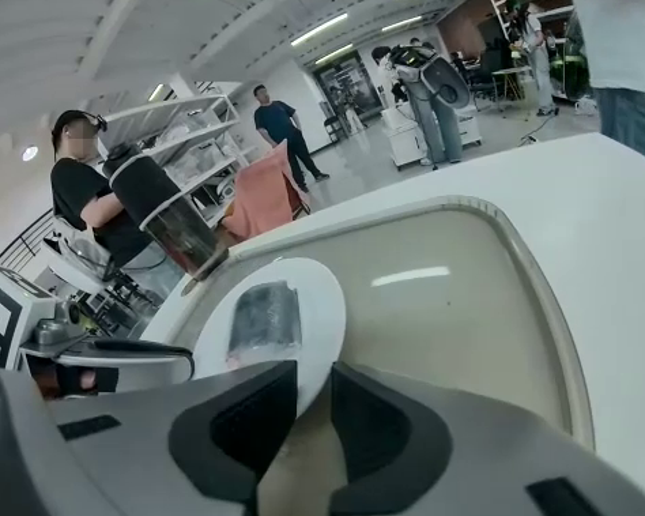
<question>is point (436, 157) behind point (169, 324) depth-wise</question>
<answer>Yep</answer>
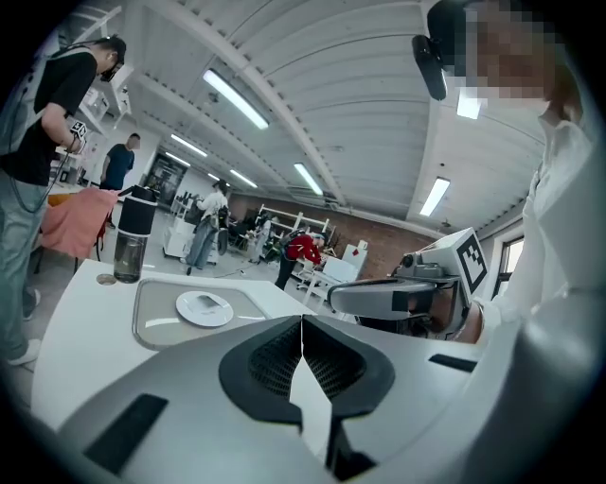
<question>is point (213, 235) behind point (235, 244) depth-wise</question>
<answer>Nope</answer>
